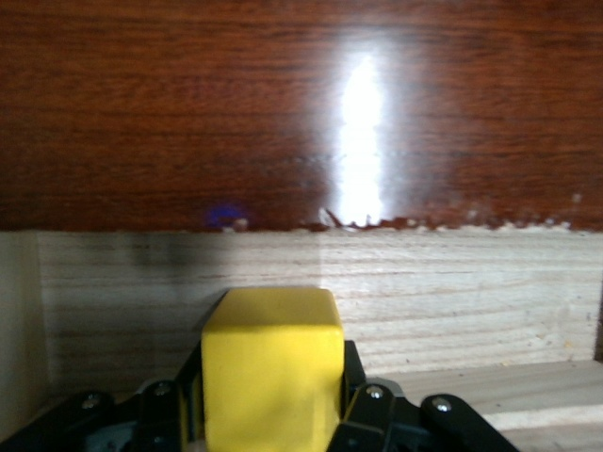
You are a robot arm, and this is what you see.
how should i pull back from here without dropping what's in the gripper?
keep the jaws closed and move slowly

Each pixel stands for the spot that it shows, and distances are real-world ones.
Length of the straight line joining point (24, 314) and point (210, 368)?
roughly 9.2 cm

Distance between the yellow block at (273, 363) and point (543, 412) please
roughly 14.1 cm

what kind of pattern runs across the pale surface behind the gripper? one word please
woodgrain

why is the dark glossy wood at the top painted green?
it isn't green, it's reddish brown

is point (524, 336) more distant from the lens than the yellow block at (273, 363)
yes

